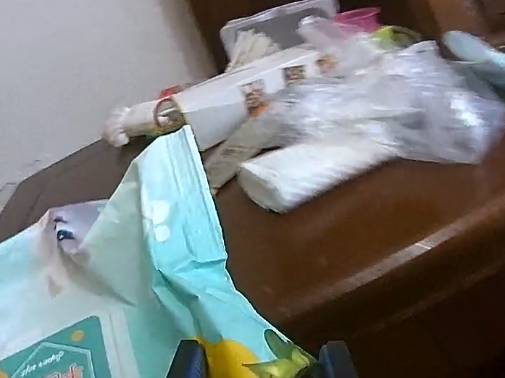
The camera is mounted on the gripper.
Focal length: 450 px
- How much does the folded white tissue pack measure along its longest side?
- 7.6 centimeters
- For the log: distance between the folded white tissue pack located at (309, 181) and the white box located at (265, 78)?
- 14.4 centimeters
